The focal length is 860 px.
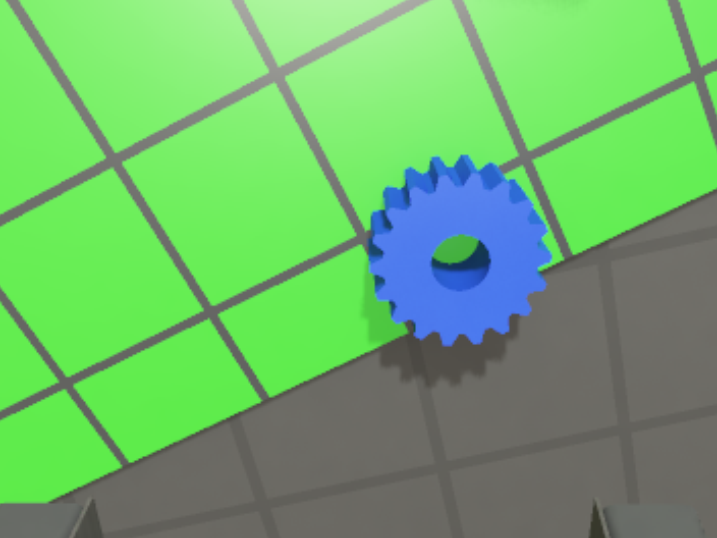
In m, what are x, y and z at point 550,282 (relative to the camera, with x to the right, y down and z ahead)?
(0.047, 0.003, 0.209)

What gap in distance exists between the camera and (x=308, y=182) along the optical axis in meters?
0.198

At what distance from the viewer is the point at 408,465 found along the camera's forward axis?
0.227 metres

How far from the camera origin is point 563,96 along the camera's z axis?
0.629 ft

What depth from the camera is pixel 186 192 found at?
0.650 feet

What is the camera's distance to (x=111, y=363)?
8.36 inches

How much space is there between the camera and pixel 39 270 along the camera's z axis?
0.669 feet

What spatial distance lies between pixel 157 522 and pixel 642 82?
0.544 feet

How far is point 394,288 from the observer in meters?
0.187

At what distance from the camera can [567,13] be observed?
0.609ft

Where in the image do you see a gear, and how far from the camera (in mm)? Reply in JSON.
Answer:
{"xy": [465, 282], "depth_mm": 192}

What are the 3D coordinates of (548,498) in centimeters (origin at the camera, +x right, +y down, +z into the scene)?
(5.2, 6.3, 23.1)
